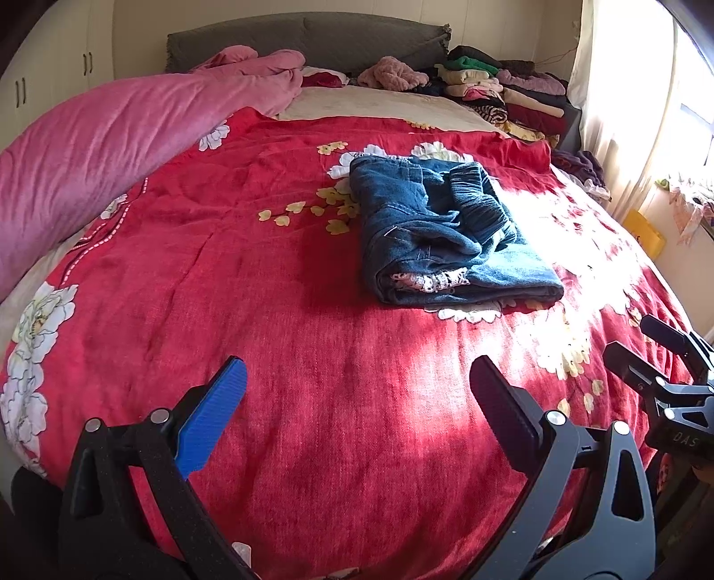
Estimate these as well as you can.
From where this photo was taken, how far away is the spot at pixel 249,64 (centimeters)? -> 90.6 centimeters
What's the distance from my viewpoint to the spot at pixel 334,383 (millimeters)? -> 151 millimeters
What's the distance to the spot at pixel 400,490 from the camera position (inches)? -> 4.5 inches
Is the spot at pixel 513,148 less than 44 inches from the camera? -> Yes
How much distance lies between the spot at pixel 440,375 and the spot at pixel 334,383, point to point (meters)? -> 0.066 meters
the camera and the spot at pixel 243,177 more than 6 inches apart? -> Yes
